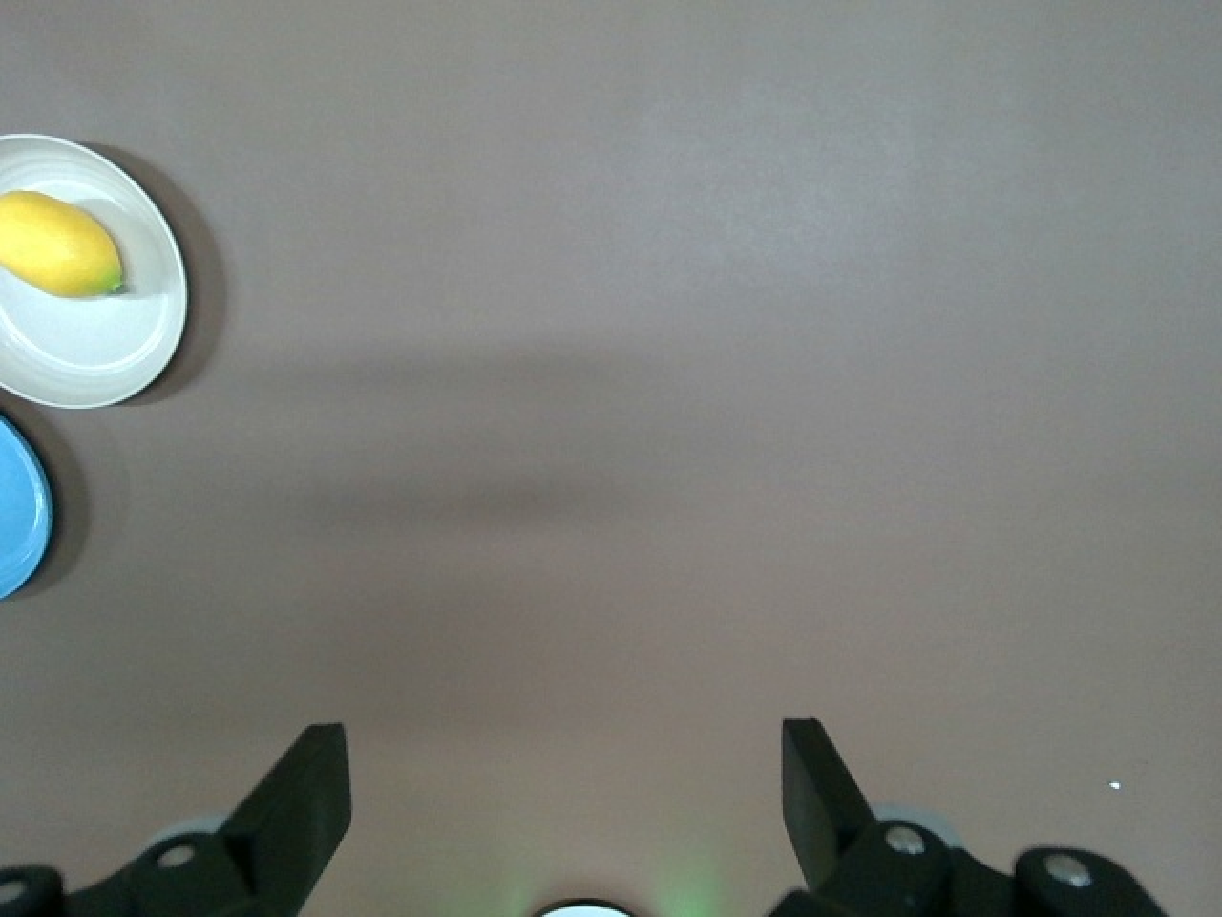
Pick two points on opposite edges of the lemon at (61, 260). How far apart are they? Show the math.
Real size ~ 6.5 cm
Opposite edges: (61, 201), (61, 295)
Size in pixels = 295 - 201 = 94 px
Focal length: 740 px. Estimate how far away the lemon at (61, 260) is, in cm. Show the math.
Depth = focal length * real size / size in pixels = 740 * 6.5 / 94 = 51.2 cm
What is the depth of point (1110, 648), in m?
0.620
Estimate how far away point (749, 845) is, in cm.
68.2
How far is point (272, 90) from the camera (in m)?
0.530
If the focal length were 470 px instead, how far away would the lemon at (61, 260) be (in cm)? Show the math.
Depth = focal length * real size / size in pixels = 470 * 6.5 / 94 = 32.5 cm
